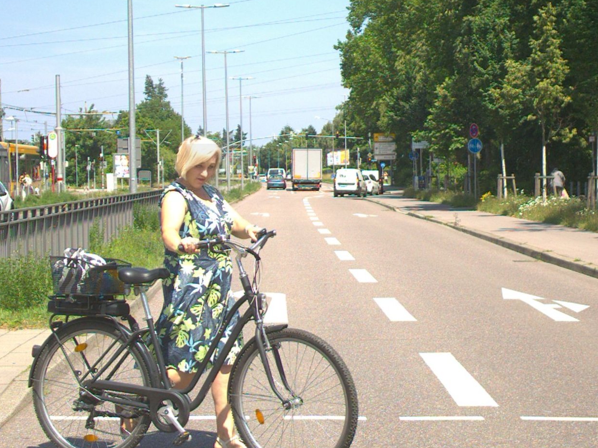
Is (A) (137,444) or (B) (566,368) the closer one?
(A) (137,444)

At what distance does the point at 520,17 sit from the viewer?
58626 millimetres

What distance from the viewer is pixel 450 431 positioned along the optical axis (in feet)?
31.5

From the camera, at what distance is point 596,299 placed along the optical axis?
64.3 feet

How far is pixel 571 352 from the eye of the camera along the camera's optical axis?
13911mm

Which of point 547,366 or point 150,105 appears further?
point 150,105

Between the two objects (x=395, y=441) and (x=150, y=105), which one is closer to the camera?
(x=395, y=441)

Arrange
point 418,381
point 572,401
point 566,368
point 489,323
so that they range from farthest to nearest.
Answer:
point 489,323 → point 566,368 → point 418,381 → point 572,401

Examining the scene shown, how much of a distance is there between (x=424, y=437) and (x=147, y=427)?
1943 mm

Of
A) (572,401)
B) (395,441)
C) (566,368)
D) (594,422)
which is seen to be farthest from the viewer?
(566,368)

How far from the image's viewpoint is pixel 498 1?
5984 cm

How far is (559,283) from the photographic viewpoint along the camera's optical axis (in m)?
22.4

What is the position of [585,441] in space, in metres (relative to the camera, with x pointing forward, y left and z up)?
(9.25, -1.60, -1.21)

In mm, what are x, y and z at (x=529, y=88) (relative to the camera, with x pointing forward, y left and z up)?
(49972, -6976, 4078)

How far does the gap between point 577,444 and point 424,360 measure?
158 inches

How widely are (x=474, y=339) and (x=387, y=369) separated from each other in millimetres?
2441

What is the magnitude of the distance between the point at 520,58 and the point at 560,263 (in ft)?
104

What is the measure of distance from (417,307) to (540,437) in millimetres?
8883

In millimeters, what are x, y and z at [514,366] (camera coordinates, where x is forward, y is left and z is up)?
(12755, -1659, -1089)

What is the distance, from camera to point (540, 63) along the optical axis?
59373 millimetres

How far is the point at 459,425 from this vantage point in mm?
9874

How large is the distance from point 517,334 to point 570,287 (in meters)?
6.40

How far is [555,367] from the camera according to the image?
41.6 feet
